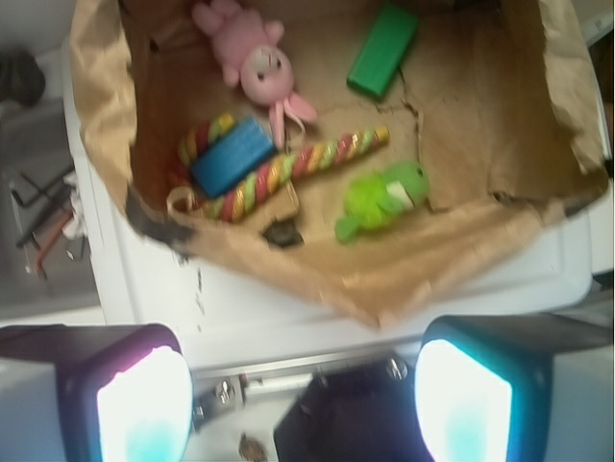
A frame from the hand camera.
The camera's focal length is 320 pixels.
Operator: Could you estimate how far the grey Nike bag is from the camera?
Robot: No grey Nike bag in view
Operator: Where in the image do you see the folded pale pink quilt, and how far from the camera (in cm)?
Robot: Not in this picture
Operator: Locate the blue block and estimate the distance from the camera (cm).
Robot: (232, 156), 22.4cm
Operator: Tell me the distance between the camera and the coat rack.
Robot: No coat rack visible
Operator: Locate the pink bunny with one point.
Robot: (256, 59)
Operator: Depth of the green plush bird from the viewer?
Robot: 20.8cm
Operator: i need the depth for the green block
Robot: 22.0cm
